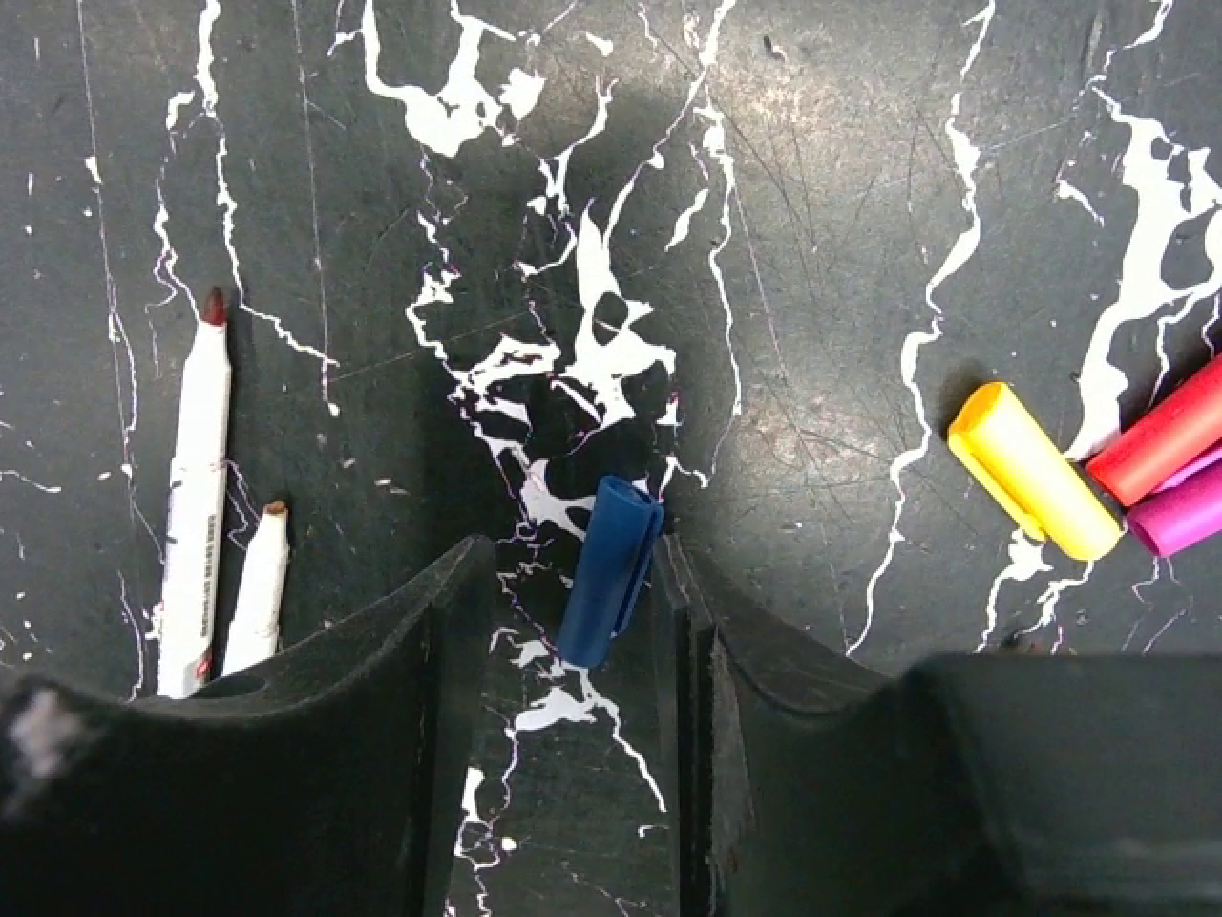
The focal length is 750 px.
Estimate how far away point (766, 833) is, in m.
0.063
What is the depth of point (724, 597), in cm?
10.5
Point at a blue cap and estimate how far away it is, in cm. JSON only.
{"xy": [625, 524], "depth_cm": 14.7}
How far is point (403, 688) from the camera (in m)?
0.085
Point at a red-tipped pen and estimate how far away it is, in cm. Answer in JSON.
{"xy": [214, 310], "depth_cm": 13.8}
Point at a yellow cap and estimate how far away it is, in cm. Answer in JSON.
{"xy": [995, 438], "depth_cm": 13.8}
